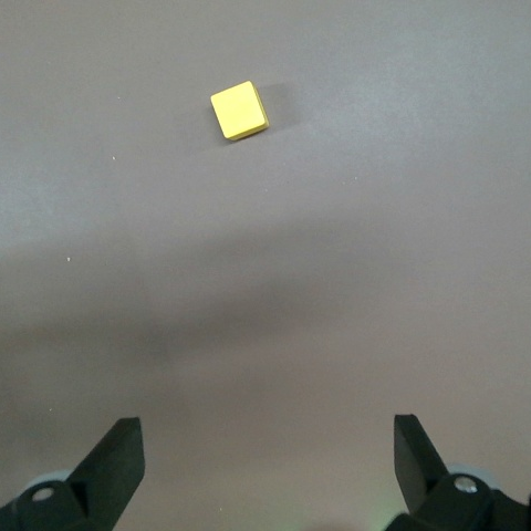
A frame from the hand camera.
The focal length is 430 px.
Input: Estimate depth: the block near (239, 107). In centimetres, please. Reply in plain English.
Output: The camera is separated from the block near (239, 107) by 48 centimetres.
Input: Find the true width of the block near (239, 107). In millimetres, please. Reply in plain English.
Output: The width across the block near (239, 107) works out to 53 millimetres.
